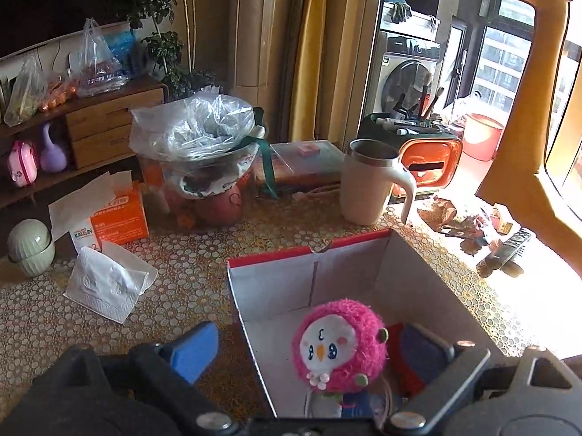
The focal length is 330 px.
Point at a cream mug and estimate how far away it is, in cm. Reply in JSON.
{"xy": [369, 182], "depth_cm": 50.3}
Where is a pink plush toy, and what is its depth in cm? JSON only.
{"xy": [341, 353], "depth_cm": 27.2}
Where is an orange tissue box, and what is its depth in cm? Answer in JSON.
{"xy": [115, 218], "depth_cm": 42.5}
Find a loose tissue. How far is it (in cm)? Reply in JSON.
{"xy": [107, 280], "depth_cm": 38.9}
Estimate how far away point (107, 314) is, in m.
0.36
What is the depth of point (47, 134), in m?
1.06
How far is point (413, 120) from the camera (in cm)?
60.3
